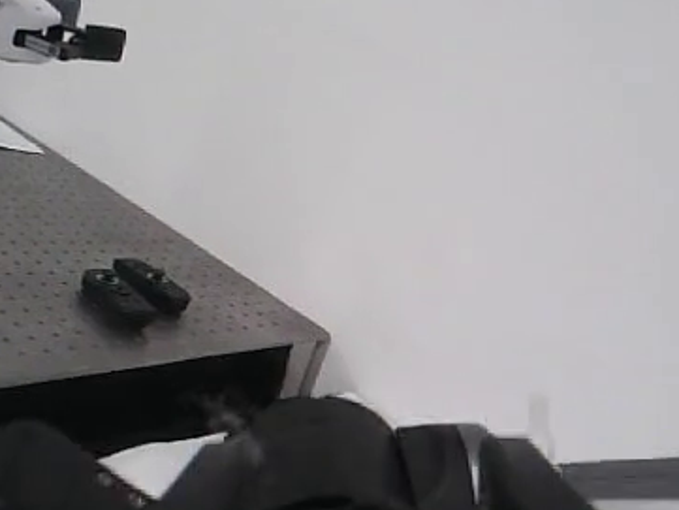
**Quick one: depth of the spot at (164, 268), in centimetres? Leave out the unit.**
110.6

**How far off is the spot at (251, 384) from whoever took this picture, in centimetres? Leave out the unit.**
100.0

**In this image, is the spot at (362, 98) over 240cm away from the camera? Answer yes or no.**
No.

